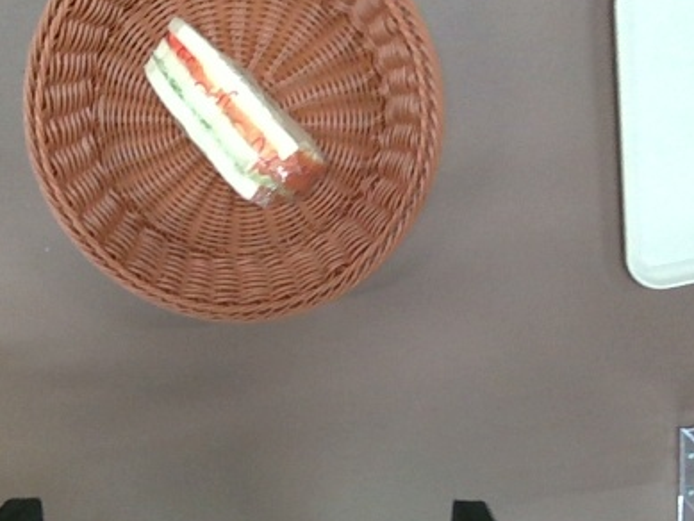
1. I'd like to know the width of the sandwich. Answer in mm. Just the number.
54
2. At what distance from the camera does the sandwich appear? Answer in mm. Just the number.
437
